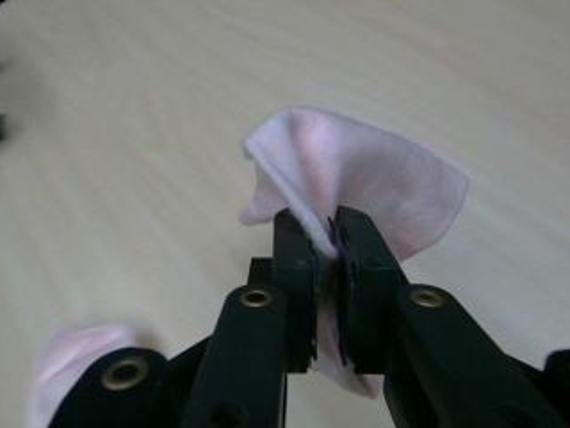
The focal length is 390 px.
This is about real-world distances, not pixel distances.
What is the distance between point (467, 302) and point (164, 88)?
0.819ft

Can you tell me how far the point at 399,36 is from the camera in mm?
274

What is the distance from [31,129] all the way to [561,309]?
14.53 inches

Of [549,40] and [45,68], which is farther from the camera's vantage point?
[45,68]

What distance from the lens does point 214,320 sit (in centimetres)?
20.9

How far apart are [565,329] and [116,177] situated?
0.271 m

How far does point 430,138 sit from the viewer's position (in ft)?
0.770

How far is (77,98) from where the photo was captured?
306mm

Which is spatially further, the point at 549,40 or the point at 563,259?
the point at 549,40

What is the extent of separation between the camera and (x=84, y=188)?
0.264 meters

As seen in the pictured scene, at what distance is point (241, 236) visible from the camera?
22.7 cm

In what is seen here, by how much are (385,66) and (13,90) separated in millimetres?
310

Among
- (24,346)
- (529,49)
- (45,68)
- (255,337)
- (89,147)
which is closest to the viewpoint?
(255,337)

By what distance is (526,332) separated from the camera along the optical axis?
181 mm

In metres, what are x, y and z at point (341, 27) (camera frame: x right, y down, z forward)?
(0.042, -0.139, 0.288)

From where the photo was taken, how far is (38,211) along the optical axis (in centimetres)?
26.2

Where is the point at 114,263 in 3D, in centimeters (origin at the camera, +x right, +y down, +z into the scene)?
(-10.4, 3.0, 23.4)
